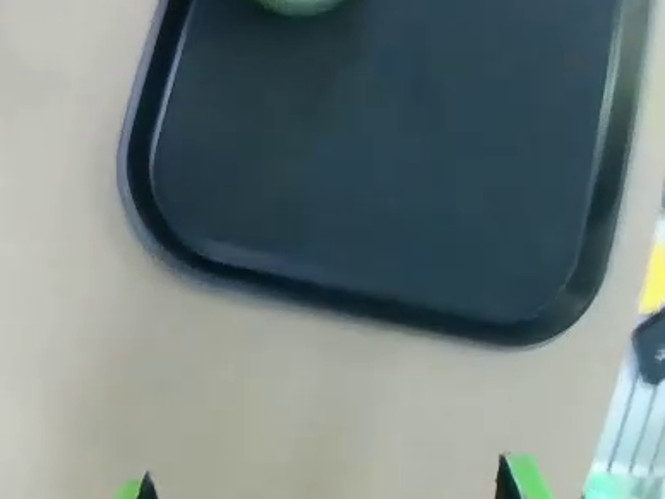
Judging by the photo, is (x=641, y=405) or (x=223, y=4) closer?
(x=223, y=4)

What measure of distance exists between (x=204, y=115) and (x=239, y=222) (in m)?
0.05

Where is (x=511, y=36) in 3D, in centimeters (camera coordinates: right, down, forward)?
(9.7, -11.6, 31.5)

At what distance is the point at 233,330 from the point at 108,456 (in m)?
0.09

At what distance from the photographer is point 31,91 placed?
10.46 inches

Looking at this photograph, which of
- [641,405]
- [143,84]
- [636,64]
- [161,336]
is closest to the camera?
[143,84]

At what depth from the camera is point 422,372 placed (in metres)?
0.32

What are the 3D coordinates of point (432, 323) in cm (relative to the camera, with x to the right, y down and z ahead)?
(5.1, 3.7, 31.3)

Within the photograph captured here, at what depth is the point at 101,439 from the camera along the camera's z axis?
0.28m

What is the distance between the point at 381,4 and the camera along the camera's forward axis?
29.7 cm

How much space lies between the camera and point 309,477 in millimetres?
310

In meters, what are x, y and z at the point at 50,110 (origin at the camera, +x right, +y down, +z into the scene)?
(-0.133, -0.066, 0.269)

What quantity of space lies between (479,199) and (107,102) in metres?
0.19

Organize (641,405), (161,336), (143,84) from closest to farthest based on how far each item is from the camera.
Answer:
1. (143,84)
2. (161,336)
3. (641,405)

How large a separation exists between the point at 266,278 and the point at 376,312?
0.187ft

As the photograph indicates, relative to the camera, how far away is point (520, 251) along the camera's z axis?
0.33 meters

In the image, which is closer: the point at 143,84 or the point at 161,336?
the point at 143,84

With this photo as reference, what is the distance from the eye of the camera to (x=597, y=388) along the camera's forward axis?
349 mm

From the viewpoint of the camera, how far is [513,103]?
31.9cm

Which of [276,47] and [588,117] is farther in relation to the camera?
[588,117]

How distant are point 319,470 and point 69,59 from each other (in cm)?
24.2

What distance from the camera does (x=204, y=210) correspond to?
28.6 centimetres

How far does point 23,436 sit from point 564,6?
0.37 meters
